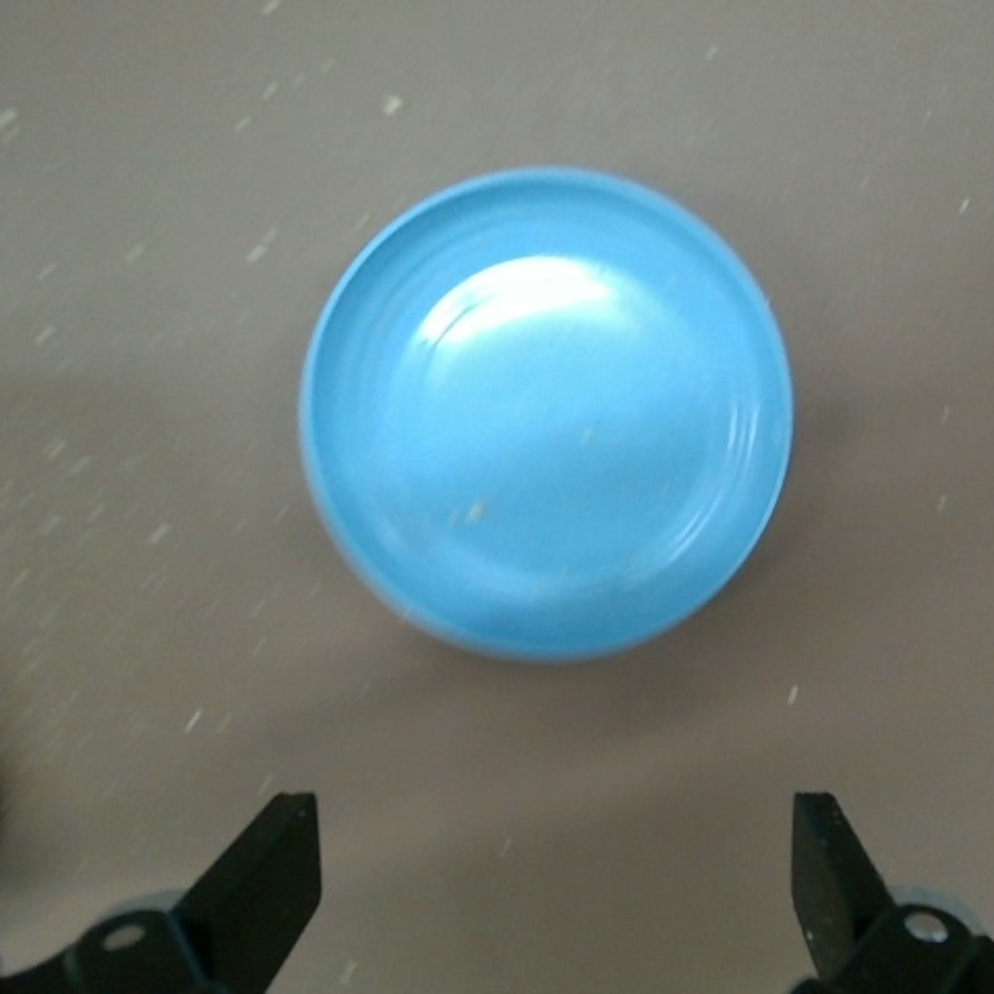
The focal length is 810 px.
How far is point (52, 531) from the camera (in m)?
0.347
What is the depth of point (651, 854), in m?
0.403
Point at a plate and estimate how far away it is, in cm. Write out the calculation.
Location: (545, 402)
Opposite edges: (301, 415), (792, 415)
Size in the image = 792 - 301 = 491 px
Physical size ≈ 20.0 cm
Depth = focal length * physical size / size in the image = 810 * 20.0 / 491 = 33.0 cm
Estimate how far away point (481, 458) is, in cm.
34.7
